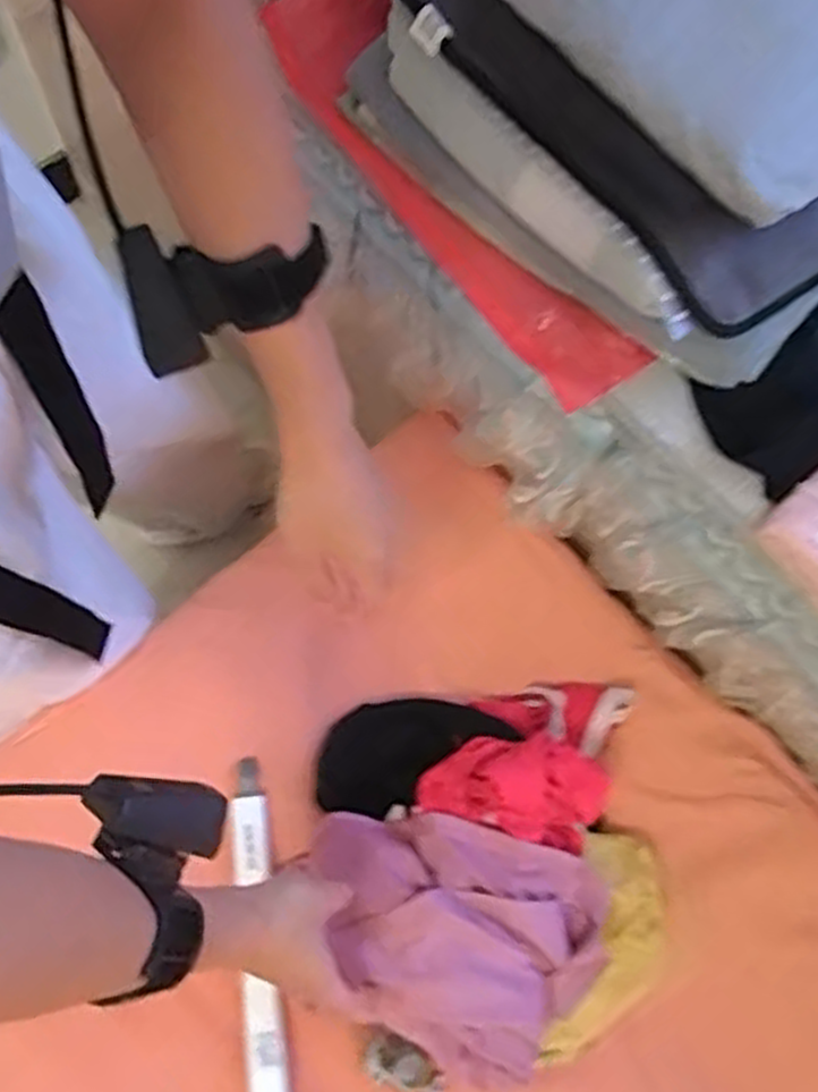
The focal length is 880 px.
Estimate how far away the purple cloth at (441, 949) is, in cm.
61.6
